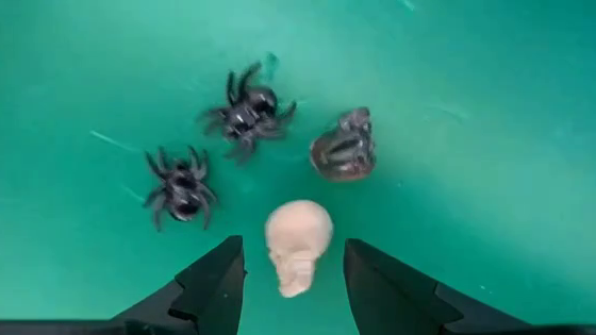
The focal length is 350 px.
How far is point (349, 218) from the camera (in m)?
0.113
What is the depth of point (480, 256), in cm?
10.9
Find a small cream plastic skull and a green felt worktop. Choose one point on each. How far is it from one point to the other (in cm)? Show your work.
Small cream plastic skull: pixel (297, 245), depth ≈ 10.5 cm
Green felt worktop: pixel (27, 118), depth ≈ 12.4 cm
Gap across the image ≈ 10.5 cm
Depth gap = 12.4 − 10.5 = 1.9 cm
Total distance = √(gap across the image² + depth gap²) = √(10.5² + 1.9²) = 10.7 cm
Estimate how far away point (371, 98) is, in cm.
10.5
